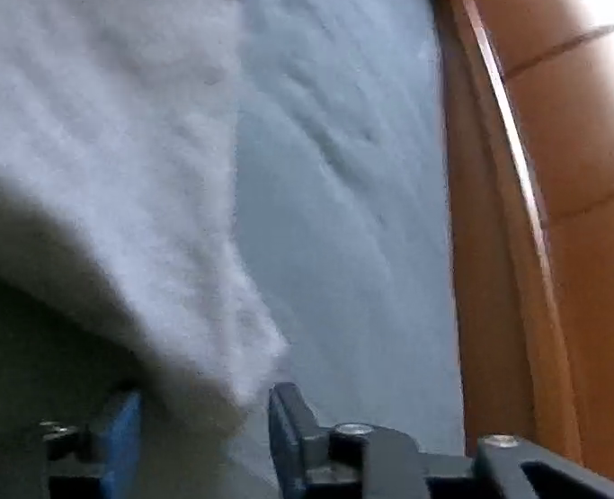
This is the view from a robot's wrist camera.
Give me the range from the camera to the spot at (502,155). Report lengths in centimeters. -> roughly 51.6 centimeters
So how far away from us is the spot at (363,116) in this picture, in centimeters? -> roughly 41.6 centimeters
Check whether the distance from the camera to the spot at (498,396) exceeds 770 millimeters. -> no
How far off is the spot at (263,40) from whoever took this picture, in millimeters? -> roughly 338 millimeters
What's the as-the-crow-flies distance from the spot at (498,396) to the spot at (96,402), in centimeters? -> roughly 26.5 centimeters
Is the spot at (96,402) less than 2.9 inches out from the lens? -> no
